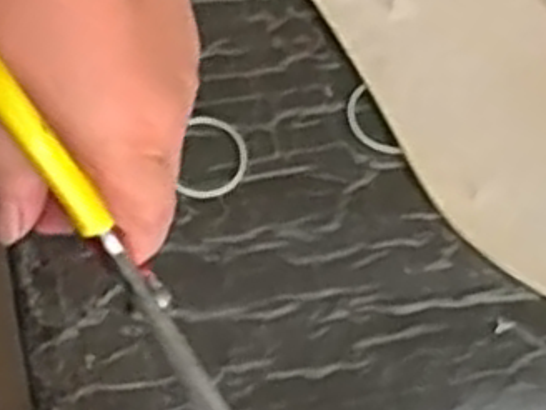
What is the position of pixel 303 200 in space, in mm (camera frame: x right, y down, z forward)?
(14, -2, 521)

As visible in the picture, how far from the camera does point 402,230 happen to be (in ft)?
1.71

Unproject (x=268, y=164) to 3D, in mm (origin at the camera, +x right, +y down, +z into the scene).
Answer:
(-2, -19, 527)

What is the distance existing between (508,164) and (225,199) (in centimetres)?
13.6

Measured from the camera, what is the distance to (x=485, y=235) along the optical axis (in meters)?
0.52

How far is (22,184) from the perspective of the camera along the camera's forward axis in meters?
0.35

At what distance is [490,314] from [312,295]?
0.268ft

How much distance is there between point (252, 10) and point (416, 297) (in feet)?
0.56

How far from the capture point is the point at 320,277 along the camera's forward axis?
507mm

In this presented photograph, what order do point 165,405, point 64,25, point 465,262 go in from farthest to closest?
point 465,262
point 165,405
point 64,25

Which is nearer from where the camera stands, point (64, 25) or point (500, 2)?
point (64, 25)

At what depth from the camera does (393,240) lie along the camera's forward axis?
0.52 metres

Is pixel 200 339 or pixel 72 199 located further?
pixel 200 339

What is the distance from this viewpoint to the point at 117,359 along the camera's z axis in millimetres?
475

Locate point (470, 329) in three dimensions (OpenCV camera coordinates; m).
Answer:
(0.090, 0.056, 0.501)

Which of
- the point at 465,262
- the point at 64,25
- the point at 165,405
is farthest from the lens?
the point at 465,262

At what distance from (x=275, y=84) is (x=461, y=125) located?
9.3 cm

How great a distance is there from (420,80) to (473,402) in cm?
15.9

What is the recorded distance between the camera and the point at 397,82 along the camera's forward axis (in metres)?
0.54

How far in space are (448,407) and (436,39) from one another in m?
0.18

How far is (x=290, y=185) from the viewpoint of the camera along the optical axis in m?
0.52

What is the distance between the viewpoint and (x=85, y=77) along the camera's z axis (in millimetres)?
318
